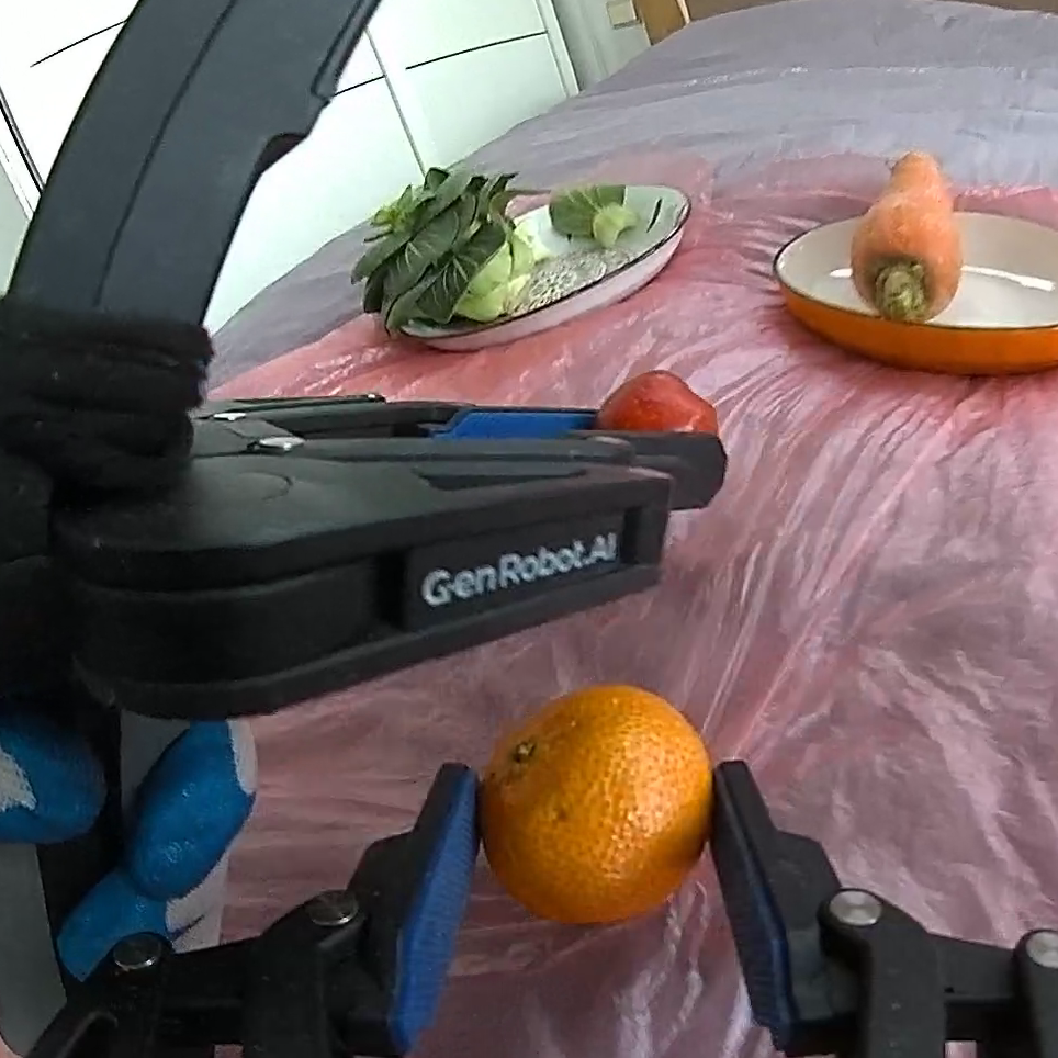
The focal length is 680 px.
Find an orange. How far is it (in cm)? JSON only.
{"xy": [596, 791], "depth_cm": 10.0}
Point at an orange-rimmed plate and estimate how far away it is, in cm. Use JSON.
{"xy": [1040, 296], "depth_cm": 22.5}
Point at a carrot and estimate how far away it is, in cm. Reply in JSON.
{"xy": [907, 251], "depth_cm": 21.7}
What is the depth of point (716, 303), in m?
0.297
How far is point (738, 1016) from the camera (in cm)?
10.7
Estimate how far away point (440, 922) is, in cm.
8.7
